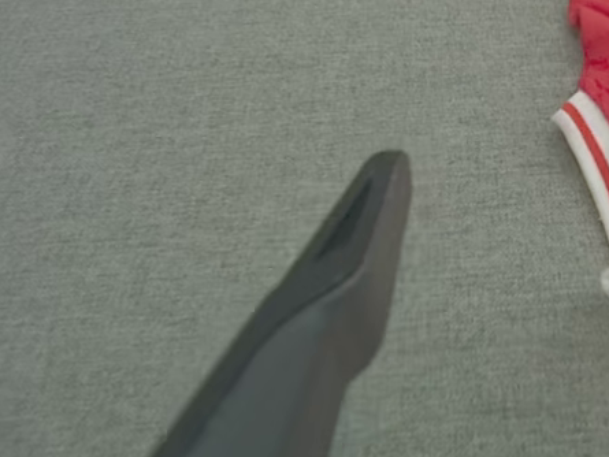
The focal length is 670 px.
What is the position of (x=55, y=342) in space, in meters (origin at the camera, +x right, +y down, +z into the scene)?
(-0.054, 0.025, 0.178)

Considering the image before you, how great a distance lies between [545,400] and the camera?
14.1 cm

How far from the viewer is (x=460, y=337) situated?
153mm

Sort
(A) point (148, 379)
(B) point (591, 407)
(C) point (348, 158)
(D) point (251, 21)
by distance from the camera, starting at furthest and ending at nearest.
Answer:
(D) point (251, 21), (C) point (348, 158), (A) point (148, 379), (B) point (591, 407)

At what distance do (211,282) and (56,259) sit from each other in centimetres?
4.1

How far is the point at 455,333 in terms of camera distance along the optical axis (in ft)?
0.51

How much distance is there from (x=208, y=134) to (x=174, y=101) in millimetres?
19

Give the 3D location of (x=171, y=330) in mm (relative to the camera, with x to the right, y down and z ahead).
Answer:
(-28, 22, 172)

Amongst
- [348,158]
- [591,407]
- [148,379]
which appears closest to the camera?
[591,407]

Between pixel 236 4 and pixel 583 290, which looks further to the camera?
pixel 236 4

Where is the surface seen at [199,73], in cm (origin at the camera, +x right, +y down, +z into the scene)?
(-3.2, -4.8, 22.1)

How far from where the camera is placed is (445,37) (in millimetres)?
209

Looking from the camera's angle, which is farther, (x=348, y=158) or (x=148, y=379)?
(x=348, y=158)

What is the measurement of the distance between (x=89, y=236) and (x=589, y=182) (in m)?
0.13

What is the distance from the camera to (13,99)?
233mm

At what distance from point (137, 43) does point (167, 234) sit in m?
0.08

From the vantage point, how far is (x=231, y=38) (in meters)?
0.23

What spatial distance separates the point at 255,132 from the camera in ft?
0.66

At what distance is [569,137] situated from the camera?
172 mm

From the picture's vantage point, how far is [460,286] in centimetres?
15.9

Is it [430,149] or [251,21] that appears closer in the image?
[430,149]

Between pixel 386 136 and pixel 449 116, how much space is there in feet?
0.06

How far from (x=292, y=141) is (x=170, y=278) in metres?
0.05
